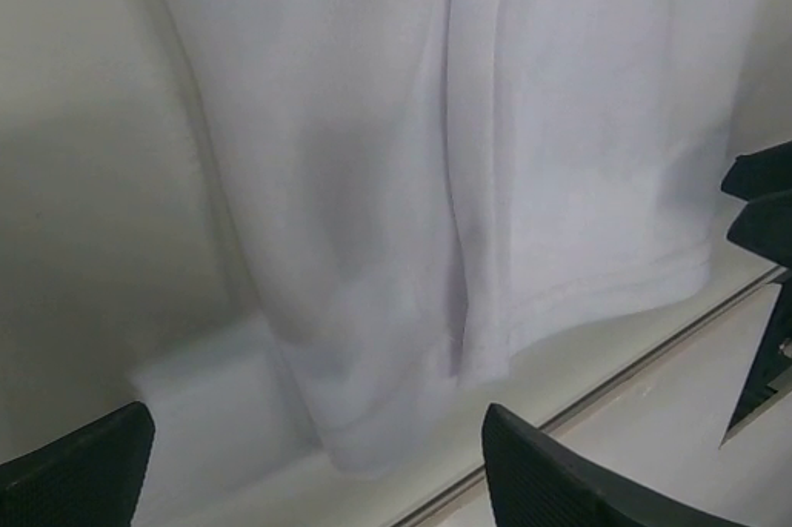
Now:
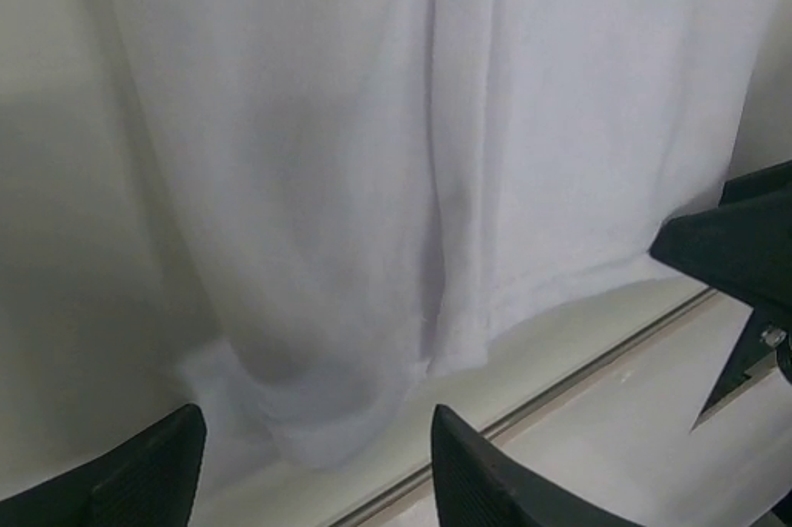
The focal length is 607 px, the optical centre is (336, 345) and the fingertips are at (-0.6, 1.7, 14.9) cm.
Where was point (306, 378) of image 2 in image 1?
[350, 388]
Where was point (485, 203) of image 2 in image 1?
[499, 230]
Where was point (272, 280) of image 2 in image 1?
[321, 295]
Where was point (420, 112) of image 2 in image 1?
[439, 152]
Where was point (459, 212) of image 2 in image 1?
[477, 241]
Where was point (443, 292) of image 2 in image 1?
[467, 312]
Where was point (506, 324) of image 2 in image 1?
[526, 341]
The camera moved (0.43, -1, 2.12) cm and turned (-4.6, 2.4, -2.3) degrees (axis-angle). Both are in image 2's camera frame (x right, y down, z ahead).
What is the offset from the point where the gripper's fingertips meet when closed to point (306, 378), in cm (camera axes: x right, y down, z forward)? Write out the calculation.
Same point in image 1: (350, 388)
Lens distortion: small
Corrected for the turn = (350, 388) rotated by (4.6, -2.4, 2.3) degrees = (324, 339)
Parallax in y = 339 − 378 = -39 px
Pixels from centre = 339 − 345 = -6 px
Depth = (focal length × move down − pixels from centre × move ahead) / parallax = (607 × (-1) − (-6) × 2.12) / (-39) = (-607 − (-12.72)) / (-39) = -594.28 / (-39) = 15.2 cm
Right of the camera = (x − centre x) × depth / focal length = (306 − 336) × 15.2 / 607 = -0.8 cm
Down from the camera = (y − centre y) × depth / focal length = (378 − 345) × 15.2 / 607 = 0.8 cm
From the fingertips = (right, down, depth) − fingertips = (-0.8, 0.8, 15.2) − (-0.6, 1.7, 14.9) = (-0.2, -0.9, 0.3) cm
Between the fingers? maybe
